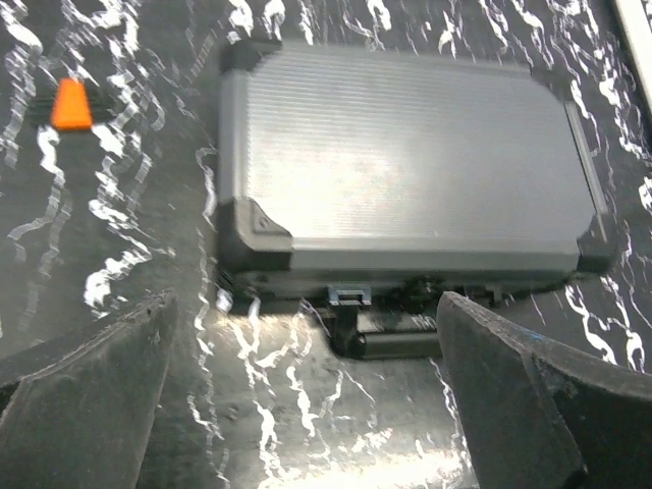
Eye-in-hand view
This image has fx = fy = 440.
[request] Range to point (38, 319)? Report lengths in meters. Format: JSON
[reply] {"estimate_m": 0.348}
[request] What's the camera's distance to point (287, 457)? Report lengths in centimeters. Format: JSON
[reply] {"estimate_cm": 35.5}
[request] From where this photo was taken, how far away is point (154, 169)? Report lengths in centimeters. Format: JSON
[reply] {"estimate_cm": 41.1}
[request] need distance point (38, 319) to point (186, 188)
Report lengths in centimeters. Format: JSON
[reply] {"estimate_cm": 16.6}
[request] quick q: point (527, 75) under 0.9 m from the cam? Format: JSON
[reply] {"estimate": true}
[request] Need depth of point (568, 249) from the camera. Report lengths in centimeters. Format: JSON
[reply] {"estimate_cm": 35.7}
